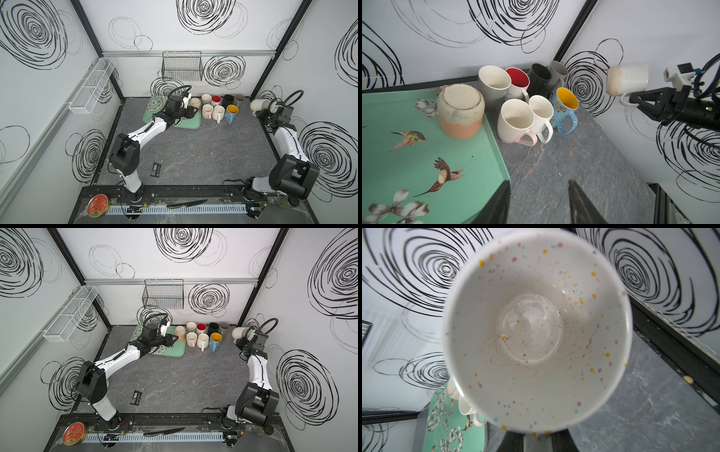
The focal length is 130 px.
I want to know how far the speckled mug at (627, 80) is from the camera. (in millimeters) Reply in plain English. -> It's about 324 millimetres away.
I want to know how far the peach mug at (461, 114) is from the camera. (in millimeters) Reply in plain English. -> It's about 244 millimetres away.
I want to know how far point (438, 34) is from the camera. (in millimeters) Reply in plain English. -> It's about 308 millimetres away.
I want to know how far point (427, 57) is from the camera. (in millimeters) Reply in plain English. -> It's about 327 millimetres away.
